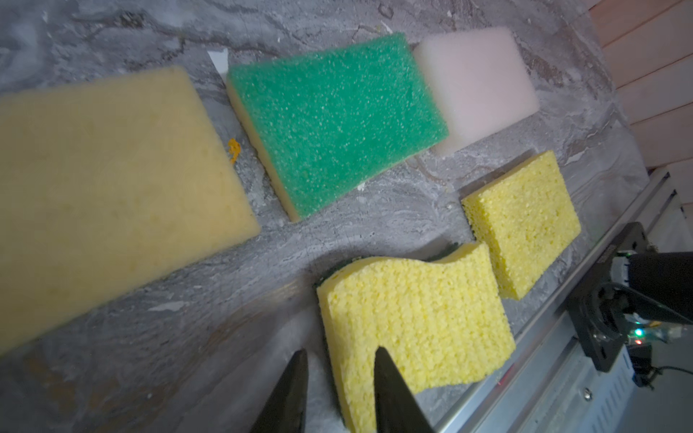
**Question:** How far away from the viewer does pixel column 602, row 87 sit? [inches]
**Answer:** The depth is 13.1 inches.

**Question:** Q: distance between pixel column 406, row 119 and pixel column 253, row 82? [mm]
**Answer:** 86 millimeters or so.

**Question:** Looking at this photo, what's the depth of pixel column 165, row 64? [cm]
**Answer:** The depth is 11.3 centimeters.

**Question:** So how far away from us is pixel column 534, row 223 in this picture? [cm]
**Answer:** It's about 19.2 centimeters away.

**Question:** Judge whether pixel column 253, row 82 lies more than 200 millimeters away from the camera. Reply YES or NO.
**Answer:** NO

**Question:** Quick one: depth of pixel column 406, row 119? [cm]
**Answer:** It's roughly 14.3 centimeters from the lens.

